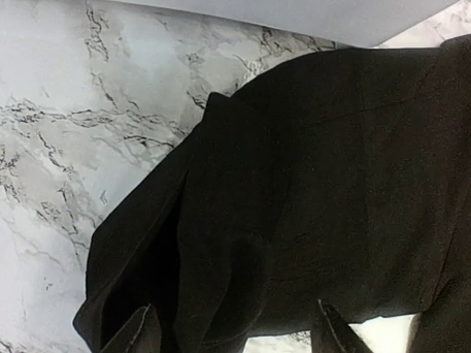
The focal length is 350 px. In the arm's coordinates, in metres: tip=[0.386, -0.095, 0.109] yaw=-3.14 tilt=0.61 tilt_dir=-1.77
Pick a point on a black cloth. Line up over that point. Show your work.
Black cloth: pixel (373, 183)
Spot straight below the gripper: (211, 266)
Gap right in the picture ~ 0.103 m
Gap up in the picture ~ 0.045 m
Picture right, in the arm's axes = (cos(yaw), sin(yaw)) = (cos(-3.14), sin(-3.14)) = (-1.000, -0.002)
Picture up, in the arm's axes = (-sin(yaw), cos(yaw)) = (0.002, -1.000)
Move = gap right * picture right + gap up * picture up = 0.103 * (-1.000, -0.002) + 0.045 * (0.002, -1.000) = (-0.103, -0.045) m
New position = tip + move = (0.386, -0.095) + (-0.103, -0.045) = (0.283, -0.140) m
Length of the move = sqrt((-0.103)**2 + (-0.045)**2) = 0.112 m
Already lined up (within 0.02 m)? 0.112 >= 0.02, so no
